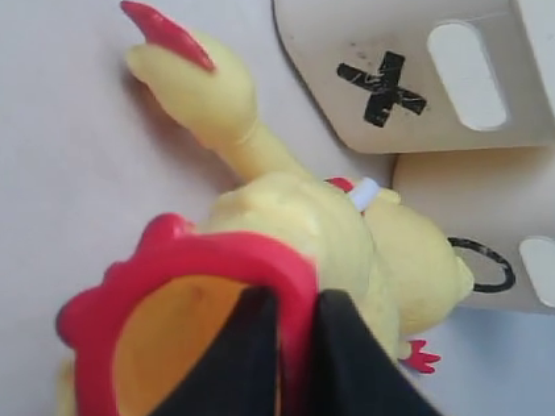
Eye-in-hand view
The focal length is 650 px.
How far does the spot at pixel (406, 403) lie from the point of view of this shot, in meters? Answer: 0.081m
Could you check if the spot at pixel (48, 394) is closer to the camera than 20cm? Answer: no
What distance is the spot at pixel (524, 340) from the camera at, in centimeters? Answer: 78.0cm
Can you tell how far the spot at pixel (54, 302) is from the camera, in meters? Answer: 0.253m
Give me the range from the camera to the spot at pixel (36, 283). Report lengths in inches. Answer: 9.7in
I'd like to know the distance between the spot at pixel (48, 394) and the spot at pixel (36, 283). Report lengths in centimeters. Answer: 4.1cm
